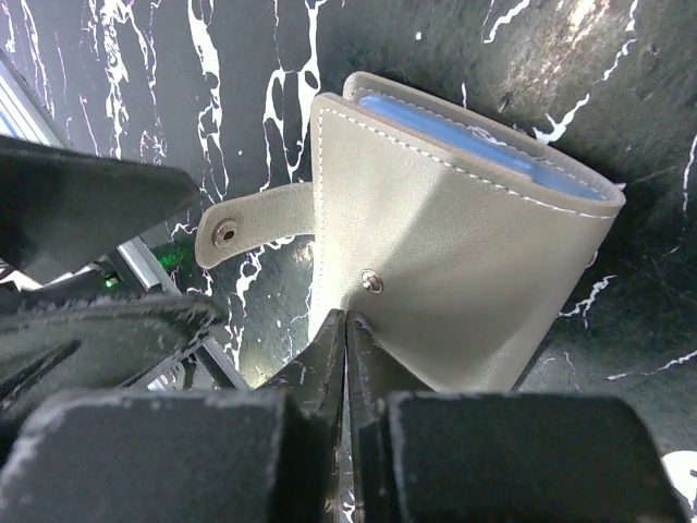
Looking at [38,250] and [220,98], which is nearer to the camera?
[38,250]

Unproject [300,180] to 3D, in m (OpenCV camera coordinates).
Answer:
(-0.020, -0.033, 0.164)

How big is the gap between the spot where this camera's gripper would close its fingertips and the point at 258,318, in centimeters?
9.6

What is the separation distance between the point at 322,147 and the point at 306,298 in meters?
0.09

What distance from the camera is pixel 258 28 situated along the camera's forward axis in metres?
0.15

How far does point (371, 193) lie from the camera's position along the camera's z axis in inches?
4.32

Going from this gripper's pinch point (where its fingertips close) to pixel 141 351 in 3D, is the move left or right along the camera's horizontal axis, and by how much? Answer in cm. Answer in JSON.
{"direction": "left", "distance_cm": 5.4}

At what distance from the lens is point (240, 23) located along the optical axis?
15.4 cm

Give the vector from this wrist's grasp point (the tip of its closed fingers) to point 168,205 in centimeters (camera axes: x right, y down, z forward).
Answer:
(-7.1, -4.3, 1.7)

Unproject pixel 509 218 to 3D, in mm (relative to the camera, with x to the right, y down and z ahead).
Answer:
(33, -10, 90)

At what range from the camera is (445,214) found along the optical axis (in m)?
0.10

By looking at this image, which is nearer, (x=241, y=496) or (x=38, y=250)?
(x=241, y=496)

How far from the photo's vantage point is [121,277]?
344 millimetres

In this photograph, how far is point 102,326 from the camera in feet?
0.34

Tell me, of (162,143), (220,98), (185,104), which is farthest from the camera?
(162,143)

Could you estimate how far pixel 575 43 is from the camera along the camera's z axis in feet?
0.29

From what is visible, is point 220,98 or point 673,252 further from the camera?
point 220,98

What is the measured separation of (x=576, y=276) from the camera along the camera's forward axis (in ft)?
0.30

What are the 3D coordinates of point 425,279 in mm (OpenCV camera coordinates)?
(19, 3, 112)

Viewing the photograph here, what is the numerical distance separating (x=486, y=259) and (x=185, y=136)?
6.78 inches

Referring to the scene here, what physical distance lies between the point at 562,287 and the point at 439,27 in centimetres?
7.0

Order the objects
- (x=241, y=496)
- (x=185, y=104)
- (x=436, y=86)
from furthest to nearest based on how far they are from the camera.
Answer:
(x=185, y=104) > (x=436, y=86) > (x=241, y=496)

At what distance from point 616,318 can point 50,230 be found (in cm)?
18.5

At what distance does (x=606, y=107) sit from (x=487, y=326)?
2.20 inches

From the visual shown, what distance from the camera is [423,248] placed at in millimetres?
107

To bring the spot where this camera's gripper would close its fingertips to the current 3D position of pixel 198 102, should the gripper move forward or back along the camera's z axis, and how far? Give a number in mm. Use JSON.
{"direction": "forward", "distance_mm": 43}
